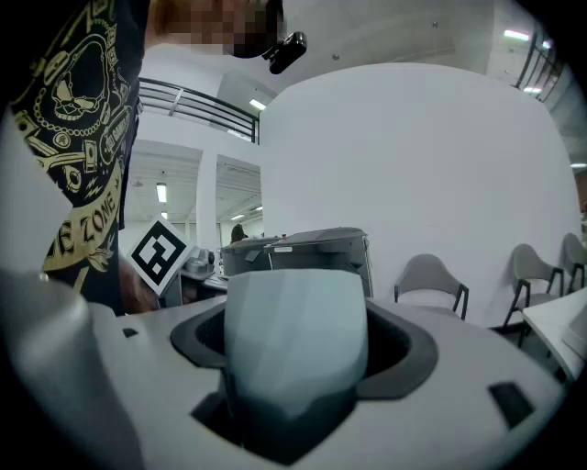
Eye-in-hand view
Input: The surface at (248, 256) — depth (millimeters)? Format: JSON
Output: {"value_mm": 1081}
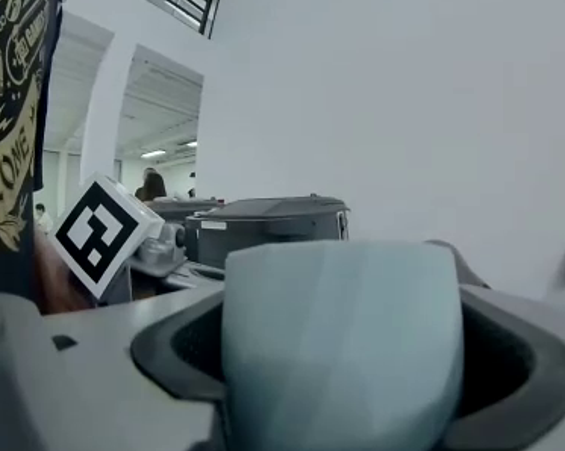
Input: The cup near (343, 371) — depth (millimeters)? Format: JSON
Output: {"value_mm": 76}
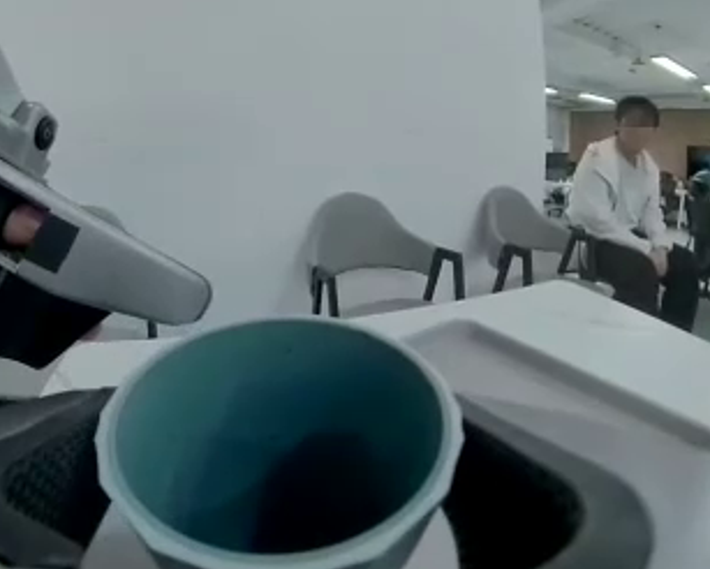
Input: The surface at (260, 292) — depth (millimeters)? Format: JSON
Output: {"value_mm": 1220}
